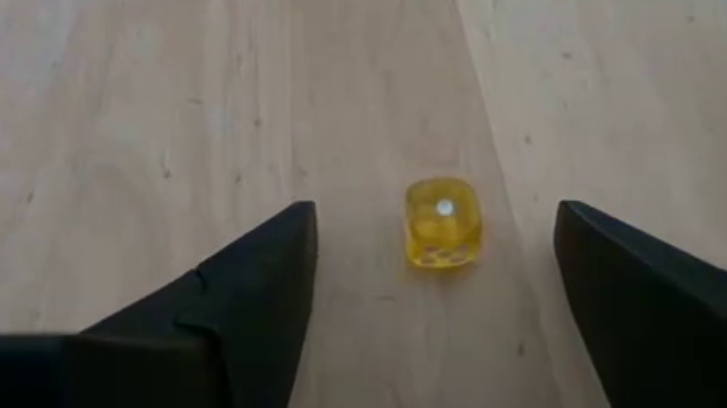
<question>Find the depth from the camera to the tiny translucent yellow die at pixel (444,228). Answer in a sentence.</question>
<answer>Measured from the camera, the tiny translucent yellow die at pixel (444,228) is 0.103 metres away.</answer>
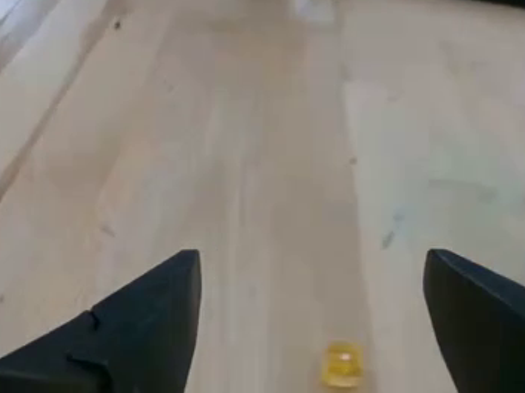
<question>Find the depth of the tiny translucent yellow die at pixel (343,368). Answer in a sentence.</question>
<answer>Measured from the camera, the tiny translucent yellow die at pixel (343,368) is 0.192 metres away.</answer>
